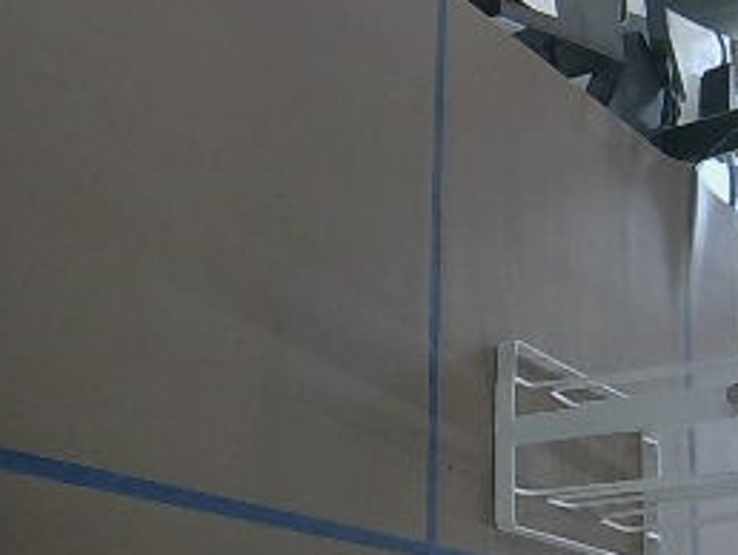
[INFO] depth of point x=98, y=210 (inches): 25.3
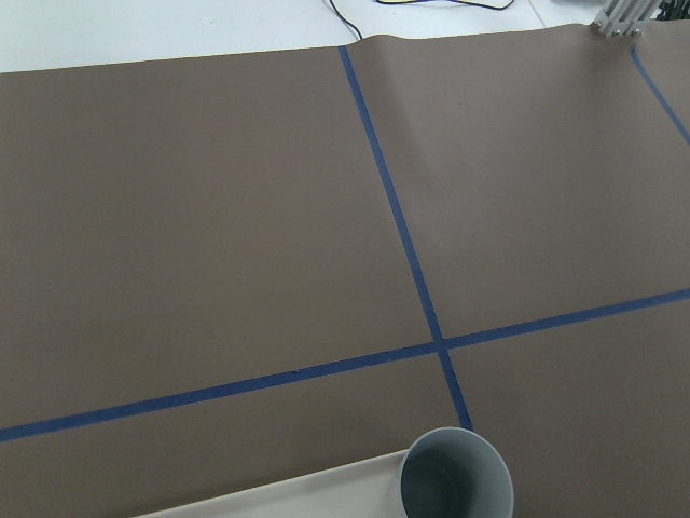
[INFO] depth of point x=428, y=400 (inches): 17.1
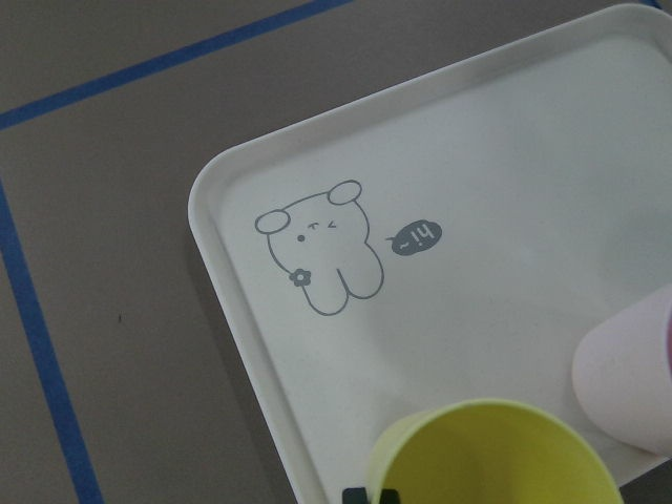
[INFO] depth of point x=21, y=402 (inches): 8.9
